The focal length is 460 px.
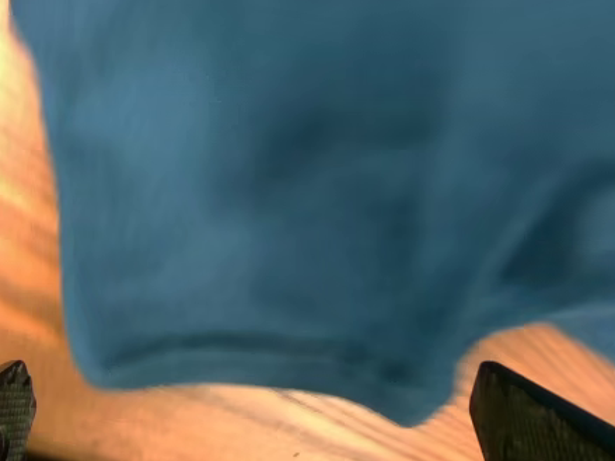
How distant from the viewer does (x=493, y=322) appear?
0.694 feet

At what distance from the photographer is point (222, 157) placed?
0.452 ft

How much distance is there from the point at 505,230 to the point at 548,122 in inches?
1.69

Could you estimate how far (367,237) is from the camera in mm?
169

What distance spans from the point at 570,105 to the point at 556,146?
14 mm

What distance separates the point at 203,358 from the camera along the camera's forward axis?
0.18 m

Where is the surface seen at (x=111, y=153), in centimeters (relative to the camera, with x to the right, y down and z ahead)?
(-5.8, -2.3, 12.9)

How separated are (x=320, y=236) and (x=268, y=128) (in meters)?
0.05

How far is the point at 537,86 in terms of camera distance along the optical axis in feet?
0.48

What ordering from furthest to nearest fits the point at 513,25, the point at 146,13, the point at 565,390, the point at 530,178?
the point at 565,390, the point at 530,178, the point at 513,25, the point at 146,13

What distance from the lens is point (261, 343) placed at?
0.19 meters

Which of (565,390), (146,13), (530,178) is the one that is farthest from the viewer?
(565,390)

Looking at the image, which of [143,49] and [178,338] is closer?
[143,49]

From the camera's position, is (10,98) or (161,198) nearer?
(10,98)

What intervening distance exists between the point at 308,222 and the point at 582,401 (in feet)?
0.73

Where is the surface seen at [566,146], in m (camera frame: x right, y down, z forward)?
(0.087, -0.028, 0.162)

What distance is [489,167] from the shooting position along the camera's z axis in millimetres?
161

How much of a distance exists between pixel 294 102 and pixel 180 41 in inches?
1.43

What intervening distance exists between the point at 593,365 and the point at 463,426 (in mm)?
76

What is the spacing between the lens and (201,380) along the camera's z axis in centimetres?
19.0

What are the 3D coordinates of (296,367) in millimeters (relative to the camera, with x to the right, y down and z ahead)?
(-5, 59, 199)

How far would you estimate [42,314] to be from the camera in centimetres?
16.5
